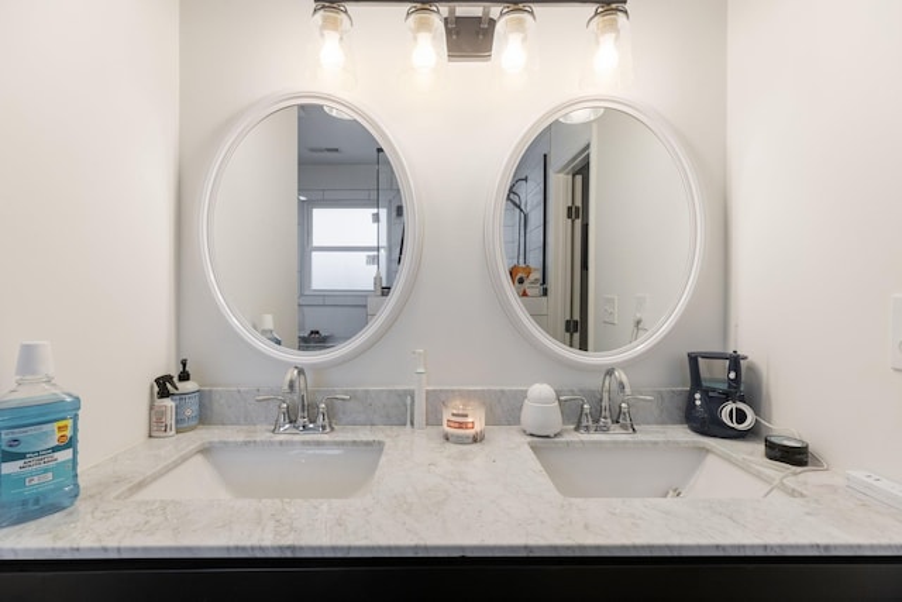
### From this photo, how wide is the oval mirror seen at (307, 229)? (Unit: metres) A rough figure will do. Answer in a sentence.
Measured across, the oval mirror seen at (307, 229) comes to 0.54 m.

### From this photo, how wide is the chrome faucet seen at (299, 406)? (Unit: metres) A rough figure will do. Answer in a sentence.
Measured across, the chrome faucet seen at (299, 406) comes to 0.20 m.

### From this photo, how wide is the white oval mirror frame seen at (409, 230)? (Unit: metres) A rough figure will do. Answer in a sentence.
Measured across, the white oval mirror frame seen at (409, 230) comes to 0.55 m.

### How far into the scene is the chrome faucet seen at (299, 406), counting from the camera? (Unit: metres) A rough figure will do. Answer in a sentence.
Looking through the camera, the chrome faucet seen at (299, 406) is about 1.30 m away.

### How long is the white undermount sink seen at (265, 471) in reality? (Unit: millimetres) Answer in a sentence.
The estimated length of the white undermount sink seen at (265, 471) is 586 mm.

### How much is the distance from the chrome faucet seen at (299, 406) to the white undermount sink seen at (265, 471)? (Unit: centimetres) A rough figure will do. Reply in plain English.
Straight-line distance, the chrome faucet seen at (299, 406) to the white undermount sink seen at (265, 471): 16 cm.

